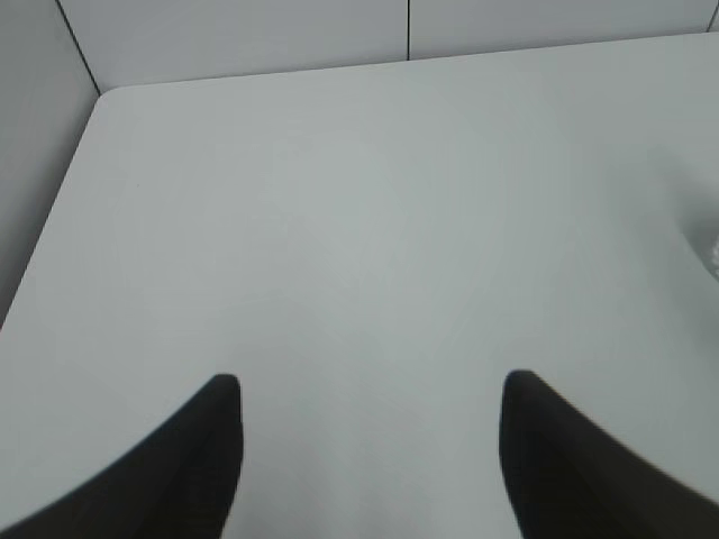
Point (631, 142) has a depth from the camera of 21.8 inches.
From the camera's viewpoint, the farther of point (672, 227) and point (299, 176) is point (299, 176).
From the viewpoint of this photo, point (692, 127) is 22.2 inches away.
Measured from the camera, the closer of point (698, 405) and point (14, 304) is point (698, 405).
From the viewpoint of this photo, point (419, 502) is 13.2 inches away.
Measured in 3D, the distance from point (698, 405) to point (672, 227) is 6.7 inches.
